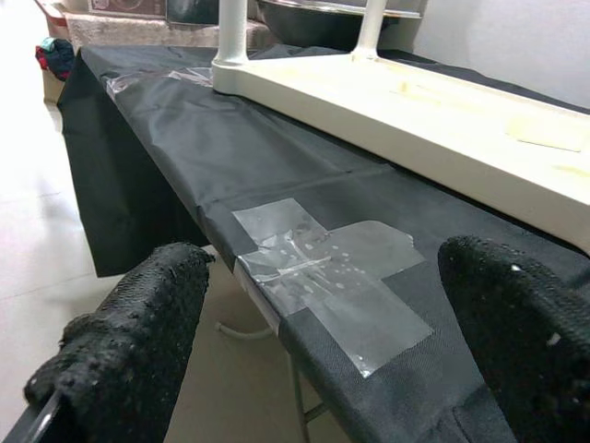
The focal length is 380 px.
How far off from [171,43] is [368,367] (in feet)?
3.668

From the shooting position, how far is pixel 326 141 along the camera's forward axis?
436 mm

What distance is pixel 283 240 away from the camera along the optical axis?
0.268 meters

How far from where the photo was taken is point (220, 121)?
0.446m

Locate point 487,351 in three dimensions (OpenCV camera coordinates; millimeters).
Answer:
(40, 28, 81)

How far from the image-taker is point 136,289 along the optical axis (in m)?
0.071

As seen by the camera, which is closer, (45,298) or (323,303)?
(323,303)

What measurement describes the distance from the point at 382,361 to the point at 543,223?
0.728 feet

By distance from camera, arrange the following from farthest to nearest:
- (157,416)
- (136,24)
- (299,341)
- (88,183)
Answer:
(136,24) > (88,183) > (299,341) > (157,416)

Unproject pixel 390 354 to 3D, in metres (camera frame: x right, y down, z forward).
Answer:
(0.047, 0.069, 0.195)

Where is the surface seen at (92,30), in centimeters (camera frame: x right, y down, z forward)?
(-52.0, -47.8, 93.7)

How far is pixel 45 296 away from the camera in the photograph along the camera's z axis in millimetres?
1048

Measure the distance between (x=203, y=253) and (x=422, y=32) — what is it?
116.7cm

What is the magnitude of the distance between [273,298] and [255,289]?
16 millimetres

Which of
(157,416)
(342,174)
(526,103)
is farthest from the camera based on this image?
(526,103)

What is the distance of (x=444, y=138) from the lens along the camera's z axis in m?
0.381

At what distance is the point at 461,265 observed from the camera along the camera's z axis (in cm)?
9.0

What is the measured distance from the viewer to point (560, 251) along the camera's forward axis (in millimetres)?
299

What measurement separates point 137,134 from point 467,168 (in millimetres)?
346

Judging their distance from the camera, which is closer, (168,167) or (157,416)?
(157,416)

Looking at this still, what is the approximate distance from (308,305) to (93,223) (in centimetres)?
78.6

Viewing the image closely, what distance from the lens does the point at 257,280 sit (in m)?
0.235
